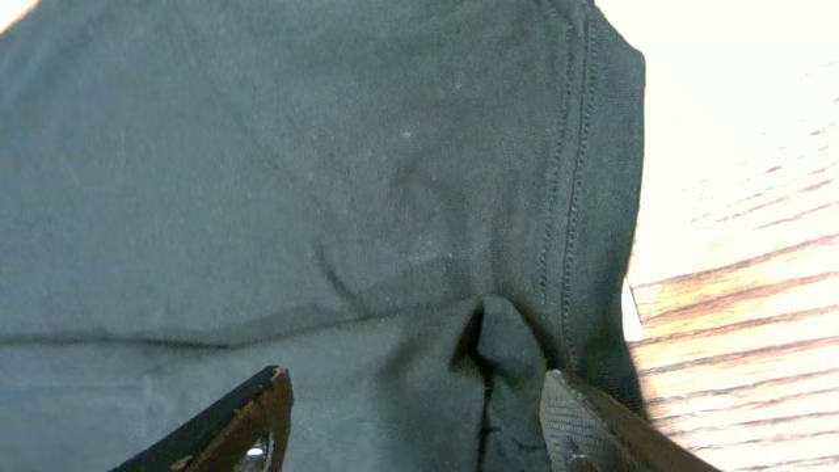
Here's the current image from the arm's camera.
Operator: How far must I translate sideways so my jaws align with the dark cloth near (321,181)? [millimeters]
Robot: Measured sideways from the fingers, the position of the dark cloth near (321,181) is 43 mm to the left.
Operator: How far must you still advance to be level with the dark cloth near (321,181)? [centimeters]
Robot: Depth-wise, along the approach, the dark cloth near (321,181) lies in front of the fingers by 11.3 cm.
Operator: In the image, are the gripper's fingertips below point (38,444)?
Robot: No.
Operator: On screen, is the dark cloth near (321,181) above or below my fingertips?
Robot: In the image, the dark cloth near (321,181) is above the fingertips.
